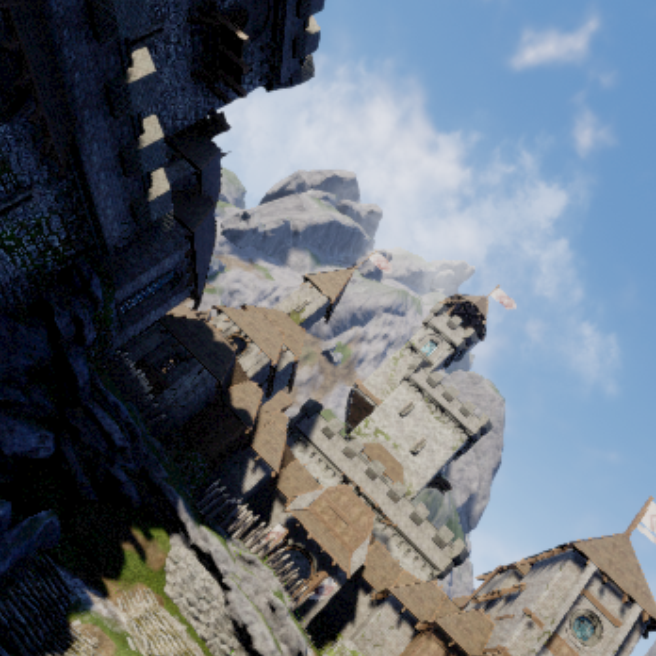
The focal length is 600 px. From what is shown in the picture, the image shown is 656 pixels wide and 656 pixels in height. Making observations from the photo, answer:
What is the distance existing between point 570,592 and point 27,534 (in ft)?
101

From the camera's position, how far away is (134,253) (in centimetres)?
3028

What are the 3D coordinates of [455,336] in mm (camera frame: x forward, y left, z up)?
(78417, -16497, -1249)

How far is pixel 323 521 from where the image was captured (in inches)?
1680

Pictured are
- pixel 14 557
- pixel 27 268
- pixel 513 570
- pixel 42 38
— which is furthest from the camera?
pixel 513 570

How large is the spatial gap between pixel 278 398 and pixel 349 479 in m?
16.7

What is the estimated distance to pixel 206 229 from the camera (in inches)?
1328

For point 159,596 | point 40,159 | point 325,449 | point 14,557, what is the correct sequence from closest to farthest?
point 40,159 < point 14,557 < point 159,596 < point 325,449

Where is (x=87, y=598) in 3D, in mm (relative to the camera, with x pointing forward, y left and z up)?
(25412, 10278, -11604)

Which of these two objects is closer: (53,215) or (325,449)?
(53,215)

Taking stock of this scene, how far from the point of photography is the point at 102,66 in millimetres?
20222

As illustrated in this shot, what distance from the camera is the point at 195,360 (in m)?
40.9

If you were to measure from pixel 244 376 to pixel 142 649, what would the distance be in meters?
22.9

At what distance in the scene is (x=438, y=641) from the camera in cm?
3703

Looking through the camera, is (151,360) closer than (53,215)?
No

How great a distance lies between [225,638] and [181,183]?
79.8 ft

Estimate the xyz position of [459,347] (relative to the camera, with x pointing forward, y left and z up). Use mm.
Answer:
(77755, -16851, -2695)

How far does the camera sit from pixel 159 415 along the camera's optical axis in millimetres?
38665

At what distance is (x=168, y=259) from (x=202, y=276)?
4.57 metres

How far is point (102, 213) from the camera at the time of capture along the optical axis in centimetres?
2511

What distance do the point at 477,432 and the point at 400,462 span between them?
9980 mm

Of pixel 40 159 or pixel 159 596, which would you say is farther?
pixel 159 596

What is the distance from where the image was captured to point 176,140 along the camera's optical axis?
34.2 metres
